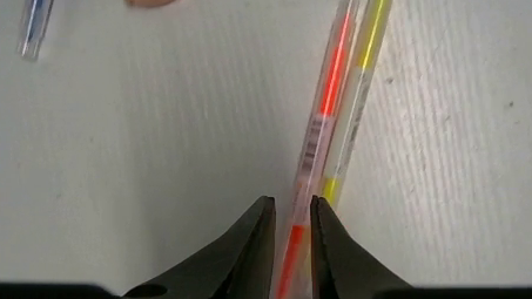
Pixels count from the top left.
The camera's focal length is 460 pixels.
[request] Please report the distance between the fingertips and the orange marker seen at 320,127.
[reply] 6.0 cm
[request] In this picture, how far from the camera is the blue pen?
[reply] 20.7 cm
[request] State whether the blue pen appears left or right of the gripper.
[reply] left
